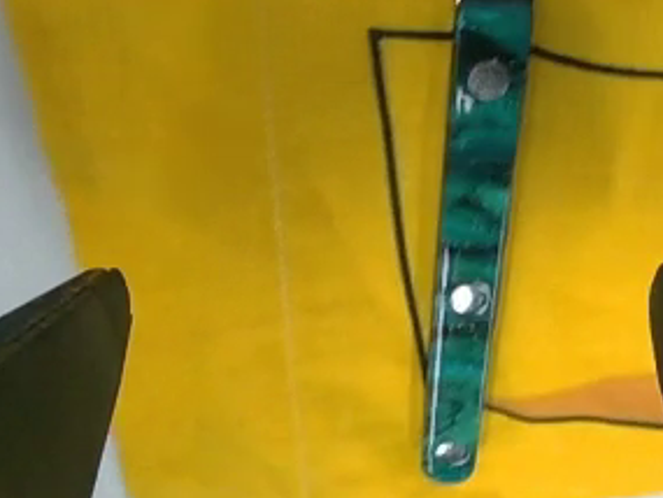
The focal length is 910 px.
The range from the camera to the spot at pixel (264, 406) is 20.4 cm.
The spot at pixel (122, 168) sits 16.7 cm from the camera.
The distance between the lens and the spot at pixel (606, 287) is 17.4 cm.
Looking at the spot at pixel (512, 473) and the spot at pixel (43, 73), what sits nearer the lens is the spot at pixel (43, 73).
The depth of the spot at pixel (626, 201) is 16.1 cm.
